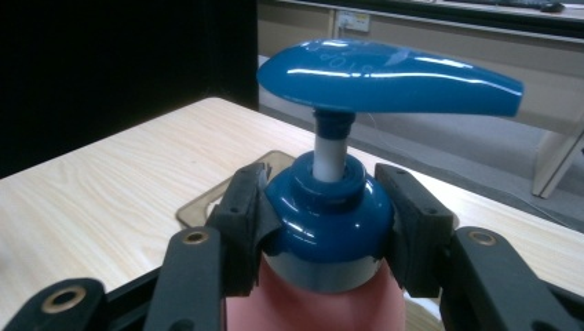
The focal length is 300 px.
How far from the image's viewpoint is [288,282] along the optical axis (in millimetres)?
84

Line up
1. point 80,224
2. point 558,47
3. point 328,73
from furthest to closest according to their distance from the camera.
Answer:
point 558,47
point 80,224
point 328,73

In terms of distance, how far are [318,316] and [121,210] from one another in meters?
0.397

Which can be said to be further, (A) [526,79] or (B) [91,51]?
(A) [526,79]

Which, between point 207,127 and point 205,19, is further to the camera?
point 205,19

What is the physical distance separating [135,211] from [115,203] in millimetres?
39

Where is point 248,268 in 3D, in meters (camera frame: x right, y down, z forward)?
(-0.011, 0.025, 0.073)

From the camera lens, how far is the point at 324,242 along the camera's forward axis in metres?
0.076

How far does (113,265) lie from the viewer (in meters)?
0.333

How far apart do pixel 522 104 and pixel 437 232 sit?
1.633m

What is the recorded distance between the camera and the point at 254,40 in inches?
56.90

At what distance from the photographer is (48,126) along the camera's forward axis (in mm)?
976

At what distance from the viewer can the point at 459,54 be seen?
1.378 m

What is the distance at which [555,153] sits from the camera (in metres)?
1.411

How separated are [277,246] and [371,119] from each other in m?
2.117

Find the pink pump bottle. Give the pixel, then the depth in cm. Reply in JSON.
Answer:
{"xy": [324, 207], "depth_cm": 7.7}

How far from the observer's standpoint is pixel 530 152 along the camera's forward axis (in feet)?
5.883

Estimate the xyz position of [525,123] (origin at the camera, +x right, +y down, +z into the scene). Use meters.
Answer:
(1.067, -0.191, 1.356)
